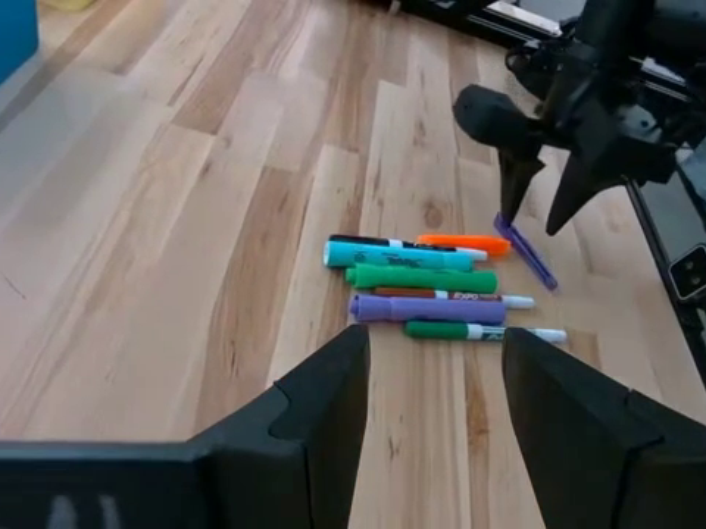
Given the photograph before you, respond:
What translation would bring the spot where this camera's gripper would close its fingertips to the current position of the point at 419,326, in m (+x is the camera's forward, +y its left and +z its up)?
(0.230, -0.027, -0.025)

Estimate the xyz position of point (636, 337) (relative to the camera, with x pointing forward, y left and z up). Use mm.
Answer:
(396, -250, -65)

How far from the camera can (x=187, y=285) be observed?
0.326 m

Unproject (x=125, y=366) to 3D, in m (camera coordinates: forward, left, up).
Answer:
(0.284, 0.129, -0.059)

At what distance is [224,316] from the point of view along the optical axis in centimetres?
31.8

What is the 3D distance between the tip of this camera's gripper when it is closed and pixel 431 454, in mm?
210

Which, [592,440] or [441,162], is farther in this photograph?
[441,162]

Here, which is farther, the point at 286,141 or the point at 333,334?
the point at 286,141

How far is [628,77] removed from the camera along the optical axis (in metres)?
0.331

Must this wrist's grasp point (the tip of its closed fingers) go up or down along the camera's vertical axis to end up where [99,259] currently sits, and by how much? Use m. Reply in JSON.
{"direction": "up", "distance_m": 0.023}

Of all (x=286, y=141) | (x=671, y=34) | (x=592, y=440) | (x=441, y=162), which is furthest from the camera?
(x=441, y=162)

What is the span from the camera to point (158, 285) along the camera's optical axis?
0.321 meters

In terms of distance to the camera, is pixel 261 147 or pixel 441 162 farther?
pixel 441 162

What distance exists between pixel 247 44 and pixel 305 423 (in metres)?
0.537

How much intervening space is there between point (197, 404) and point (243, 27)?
17.08 inches

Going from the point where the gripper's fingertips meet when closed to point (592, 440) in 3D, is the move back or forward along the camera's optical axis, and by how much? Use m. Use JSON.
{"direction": "back", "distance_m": 0.043}

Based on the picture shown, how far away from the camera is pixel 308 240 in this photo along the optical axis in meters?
0.375

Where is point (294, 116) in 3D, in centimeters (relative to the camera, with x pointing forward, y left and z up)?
(46.6, 5.5, 14.2)

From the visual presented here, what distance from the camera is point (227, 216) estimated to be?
1.214ft

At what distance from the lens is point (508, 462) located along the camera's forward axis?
298 millimetres

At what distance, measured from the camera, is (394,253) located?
1.203 feet

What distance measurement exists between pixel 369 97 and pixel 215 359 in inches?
13.45

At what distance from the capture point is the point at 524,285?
0.402 metres

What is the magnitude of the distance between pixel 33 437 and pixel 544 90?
0.647 meters

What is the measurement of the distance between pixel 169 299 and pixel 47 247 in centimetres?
8.2

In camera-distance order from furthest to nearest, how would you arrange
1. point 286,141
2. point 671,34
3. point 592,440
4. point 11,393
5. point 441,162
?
1. point 441,162
2. point 286,141
3. point 671,34
4. point 11,393
5. point 592,440

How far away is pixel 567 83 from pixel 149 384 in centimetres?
35.0
